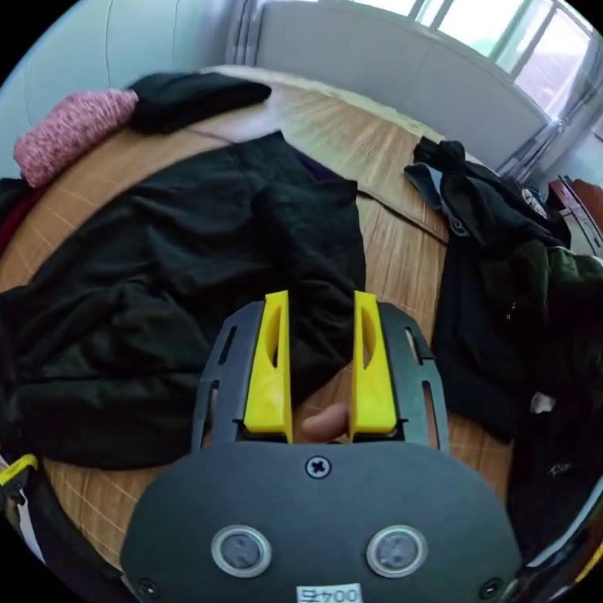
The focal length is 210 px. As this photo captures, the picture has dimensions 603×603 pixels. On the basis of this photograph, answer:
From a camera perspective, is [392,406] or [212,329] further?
[212,329]

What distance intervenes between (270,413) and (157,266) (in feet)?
0.80

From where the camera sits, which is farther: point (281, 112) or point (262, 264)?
point (281, 112)

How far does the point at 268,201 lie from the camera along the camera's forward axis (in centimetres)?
23.9

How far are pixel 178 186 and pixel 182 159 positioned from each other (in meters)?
0.10

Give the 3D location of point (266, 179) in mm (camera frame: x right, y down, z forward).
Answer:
(-59, -193, 312)

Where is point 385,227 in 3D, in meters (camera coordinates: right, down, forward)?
(0.144, -0.130, 0.343)

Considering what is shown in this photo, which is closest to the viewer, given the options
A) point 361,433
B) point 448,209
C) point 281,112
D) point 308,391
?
point 361,433

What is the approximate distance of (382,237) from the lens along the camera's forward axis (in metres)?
0.33

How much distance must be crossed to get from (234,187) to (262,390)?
31.2 cm

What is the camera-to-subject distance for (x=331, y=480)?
4.0cm

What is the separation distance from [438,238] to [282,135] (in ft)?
1.30

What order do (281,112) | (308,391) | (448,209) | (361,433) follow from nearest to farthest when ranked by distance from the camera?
(361,433) < (308,391) < (448,209) < (281,112)

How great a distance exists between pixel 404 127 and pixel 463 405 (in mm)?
1017

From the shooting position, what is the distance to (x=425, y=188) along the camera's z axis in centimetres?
41.3

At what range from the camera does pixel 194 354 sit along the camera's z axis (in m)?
0.20

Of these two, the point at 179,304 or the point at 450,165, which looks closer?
the point at 179,304

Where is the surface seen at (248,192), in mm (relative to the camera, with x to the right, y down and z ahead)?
(-80, -158, 289)

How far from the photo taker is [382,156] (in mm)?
467

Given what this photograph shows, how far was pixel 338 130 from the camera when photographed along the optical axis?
495 millimetres

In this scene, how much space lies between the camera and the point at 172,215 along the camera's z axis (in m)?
0.26

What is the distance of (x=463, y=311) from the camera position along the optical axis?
10.94 inches
